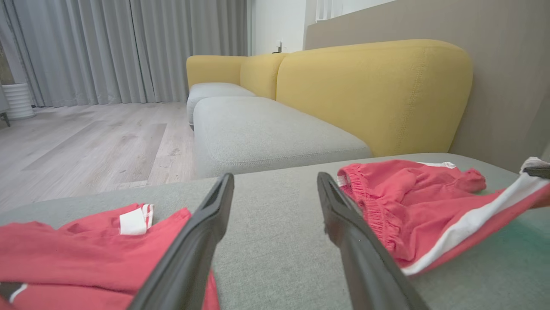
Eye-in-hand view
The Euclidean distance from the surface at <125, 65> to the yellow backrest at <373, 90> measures 134 in.
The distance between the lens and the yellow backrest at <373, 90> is 29 in.
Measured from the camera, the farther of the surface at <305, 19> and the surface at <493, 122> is the surface at <305, 19>.
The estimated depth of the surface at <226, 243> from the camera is 9 in.
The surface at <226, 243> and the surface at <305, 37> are 74 in apart.
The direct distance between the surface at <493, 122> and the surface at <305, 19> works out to 59 in.
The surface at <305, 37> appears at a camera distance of 67 in.
